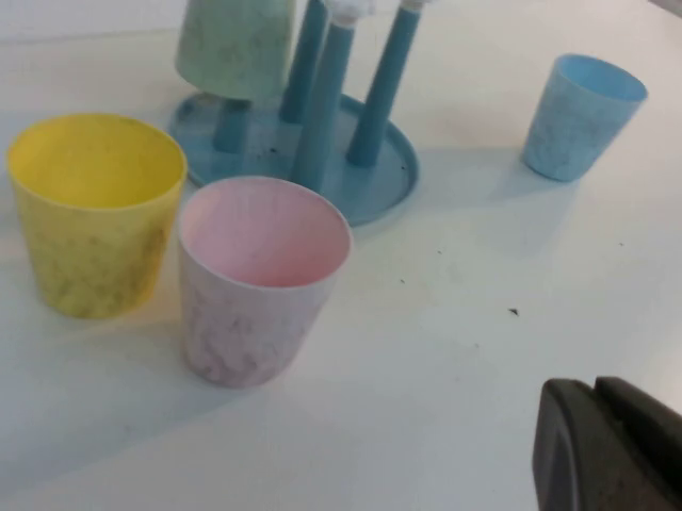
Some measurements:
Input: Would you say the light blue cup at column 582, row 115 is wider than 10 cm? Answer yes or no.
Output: no
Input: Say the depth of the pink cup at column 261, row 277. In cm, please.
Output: Approximately 34.3 cm.
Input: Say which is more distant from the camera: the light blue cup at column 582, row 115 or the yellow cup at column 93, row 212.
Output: My answer is the light blue cup.
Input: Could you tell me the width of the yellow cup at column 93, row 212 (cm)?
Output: About 7.3 cm.
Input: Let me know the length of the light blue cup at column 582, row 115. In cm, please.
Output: 10.5 cm or so.
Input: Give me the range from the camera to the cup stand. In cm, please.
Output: The depth is 49.3 cm.
